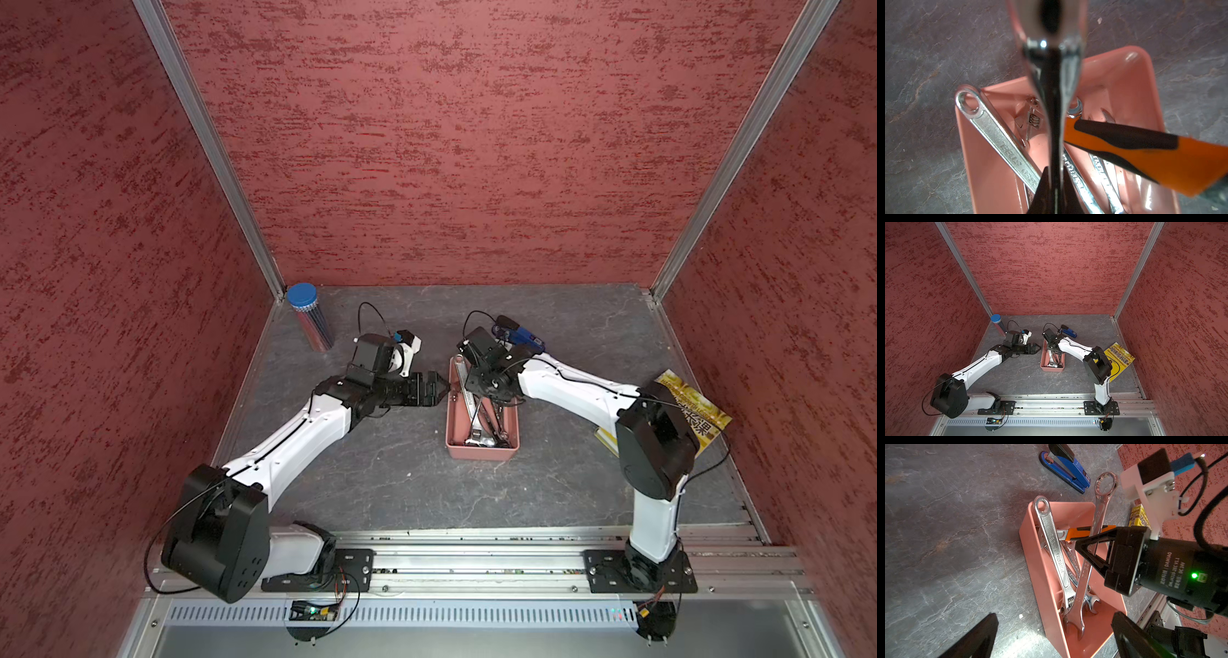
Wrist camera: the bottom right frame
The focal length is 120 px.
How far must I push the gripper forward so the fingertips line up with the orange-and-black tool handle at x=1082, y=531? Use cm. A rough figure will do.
Something like 16 centimeters.
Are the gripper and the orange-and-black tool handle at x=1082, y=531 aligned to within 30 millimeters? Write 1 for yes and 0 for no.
0
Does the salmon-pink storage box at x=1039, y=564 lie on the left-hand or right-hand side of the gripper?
It's left for the salmon-pink storage box at x=1039, y=564.
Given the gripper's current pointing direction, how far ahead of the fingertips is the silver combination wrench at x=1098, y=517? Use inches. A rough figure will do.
I'd say 5 inches.
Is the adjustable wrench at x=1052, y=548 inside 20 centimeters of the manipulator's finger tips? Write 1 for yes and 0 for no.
1
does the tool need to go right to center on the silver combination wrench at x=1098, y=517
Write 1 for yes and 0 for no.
1
